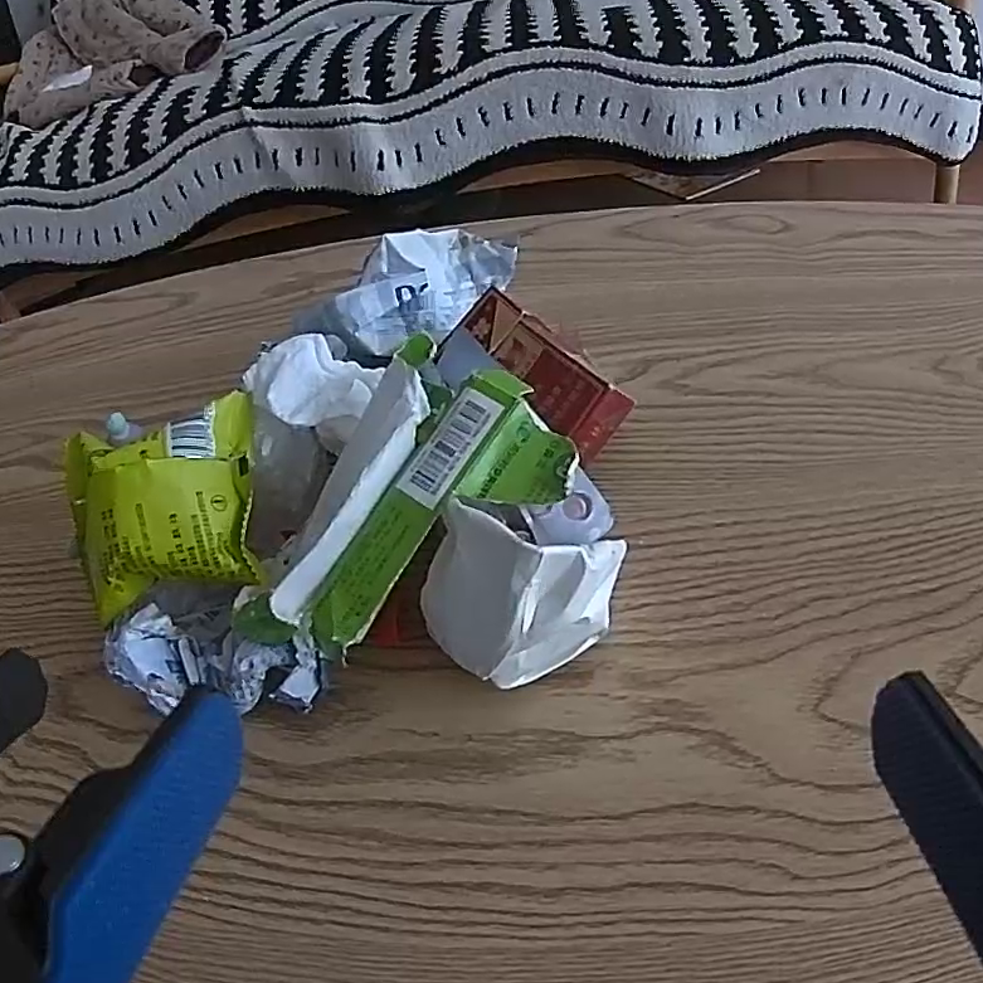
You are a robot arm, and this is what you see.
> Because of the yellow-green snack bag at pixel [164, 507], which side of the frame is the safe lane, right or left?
right
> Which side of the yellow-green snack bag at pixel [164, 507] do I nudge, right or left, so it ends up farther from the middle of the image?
right
